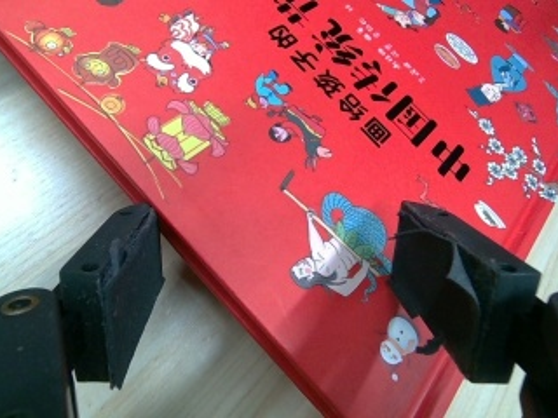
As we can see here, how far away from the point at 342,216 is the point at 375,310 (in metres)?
0.026

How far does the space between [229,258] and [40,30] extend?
0.261 feet

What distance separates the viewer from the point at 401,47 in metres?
0.162

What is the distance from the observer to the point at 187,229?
0.294 ft

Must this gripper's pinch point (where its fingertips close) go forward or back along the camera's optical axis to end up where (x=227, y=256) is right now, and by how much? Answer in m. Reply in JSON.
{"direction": "back", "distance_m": 0.024}

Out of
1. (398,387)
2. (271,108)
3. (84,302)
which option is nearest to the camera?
(84,302)

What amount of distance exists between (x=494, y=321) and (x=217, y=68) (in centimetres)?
9.6

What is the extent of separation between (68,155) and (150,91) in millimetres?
40

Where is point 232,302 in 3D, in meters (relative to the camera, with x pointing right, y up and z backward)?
(-0.011, -0.022, -0.090)

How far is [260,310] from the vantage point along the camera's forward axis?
88mm

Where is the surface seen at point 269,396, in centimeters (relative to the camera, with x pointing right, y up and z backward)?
(-0.3, -5.6, -11.3)

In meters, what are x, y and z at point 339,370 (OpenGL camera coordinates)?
(0.014, -0.037, -0.089)

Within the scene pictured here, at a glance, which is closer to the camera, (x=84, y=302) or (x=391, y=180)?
(x=84, y=302)

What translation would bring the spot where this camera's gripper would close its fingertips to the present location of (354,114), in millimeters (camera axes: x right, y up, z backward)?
(25, 39, -16)

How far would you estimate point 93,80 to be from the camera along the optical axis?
9.5 centimetres

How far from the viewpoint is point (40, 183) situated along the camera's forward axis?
0.363 ft

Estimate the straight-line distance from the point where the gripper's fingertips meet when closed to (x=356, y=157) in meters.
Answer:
0.034

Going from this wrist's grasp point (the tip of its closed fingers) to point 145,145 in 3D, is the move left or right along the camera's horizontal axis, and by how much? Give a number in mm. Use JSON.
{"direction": "left", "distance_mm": 34}

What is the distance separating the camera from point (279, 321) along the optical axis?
0.089 m

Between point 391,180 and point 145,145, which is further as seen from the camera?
point 391,180

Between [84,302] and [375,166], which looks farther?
[375,166]

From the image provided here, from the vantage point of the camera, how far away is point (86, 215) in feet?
0.369

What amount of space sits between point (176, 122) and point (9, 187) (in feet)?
0.187

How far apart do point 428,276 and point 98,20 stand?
111 millimetres

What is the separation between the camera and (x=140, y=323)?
0.078m

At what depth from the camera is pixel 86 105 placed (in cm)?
9.2

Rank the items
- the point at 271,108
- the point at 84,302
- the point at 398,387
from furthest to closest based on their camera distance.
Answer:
the point at 271,108 > the point at 398,387 > the point at 84,302
